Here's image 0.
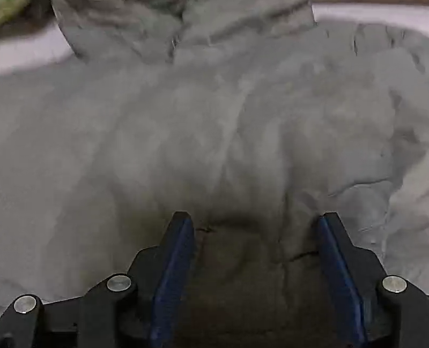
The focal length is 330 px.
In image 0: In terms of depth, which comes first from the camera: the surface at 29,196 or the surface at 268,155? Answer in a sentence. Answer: The surface at 268,155 is closer.
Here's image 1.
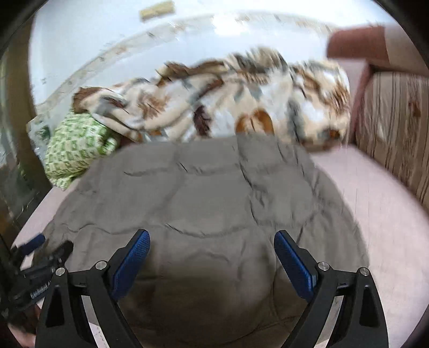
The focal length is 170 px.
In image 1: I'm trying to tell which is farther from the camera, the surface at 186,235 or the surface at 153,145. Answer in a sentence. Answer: The farther one is the surface at 153,145.
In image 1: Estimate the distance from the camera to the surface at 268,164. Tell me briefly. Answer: About 22.4 cm.
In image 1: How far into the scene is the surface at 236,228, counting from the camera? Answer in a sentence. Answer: I'd estimate 15.2 cm.
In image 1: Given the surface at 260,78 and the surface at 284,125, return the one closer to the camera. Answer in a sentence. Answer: The nearer one is the surface at 284,125.
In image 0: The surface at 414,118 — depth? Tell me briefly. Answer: Estimated at 14.3 cm.
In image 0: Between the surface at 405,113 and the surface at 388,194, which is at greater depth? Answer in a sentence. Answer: The surface at 405,113 is more distant.
